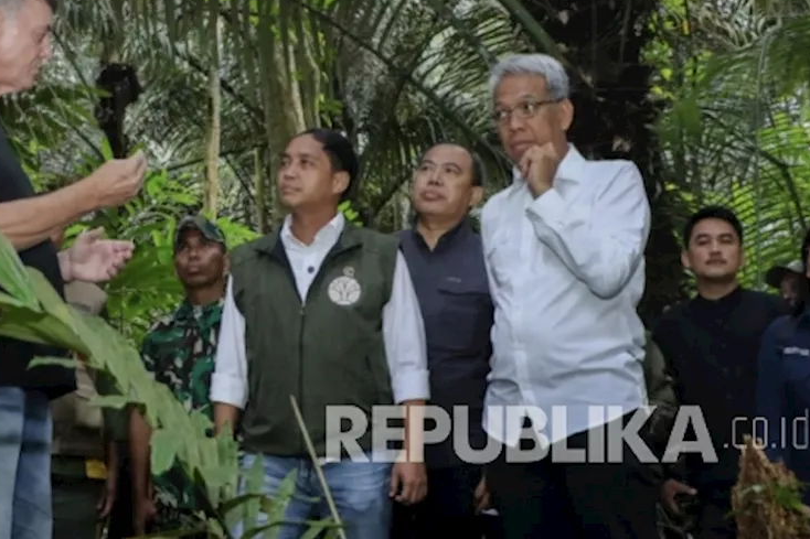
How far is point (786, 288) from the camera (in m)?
5.672
